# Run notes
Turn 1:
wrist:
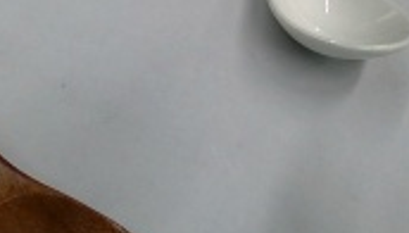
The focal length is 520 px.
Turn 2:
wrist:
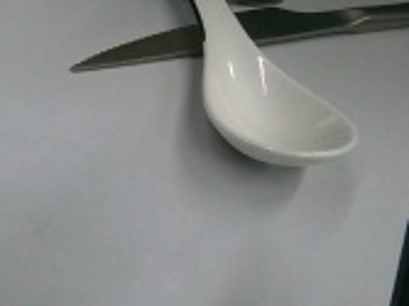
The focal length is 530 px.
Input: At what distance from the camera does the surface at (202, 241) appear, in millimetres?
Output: 156 mm.
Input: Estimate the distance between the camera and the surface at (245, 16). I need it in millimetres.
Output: 234 mm.
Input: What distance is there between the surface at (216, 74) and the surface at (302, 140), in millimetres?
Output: 38 mm.
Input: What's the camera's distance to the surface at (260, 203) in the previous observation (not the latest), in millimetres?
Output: 144 mm.
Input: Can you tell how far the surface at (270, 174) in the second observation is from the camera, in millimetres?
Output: 181 mm.
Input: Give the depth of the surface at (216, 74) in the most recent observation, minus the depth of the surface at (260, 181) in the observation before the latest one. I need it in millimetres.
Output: 40 mm.
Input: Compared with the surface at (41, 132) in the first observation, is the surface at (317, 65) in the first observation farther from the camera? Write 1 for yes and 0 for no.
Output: 1
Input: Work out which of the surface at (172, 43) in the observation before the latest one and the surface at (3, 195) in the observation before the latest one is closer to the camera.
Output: The surface at (3, 195) in the observation before the latest one.
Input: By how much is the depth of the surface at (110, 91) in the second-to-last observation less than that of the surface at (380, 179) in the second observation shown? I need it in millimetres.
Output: 36 mm.
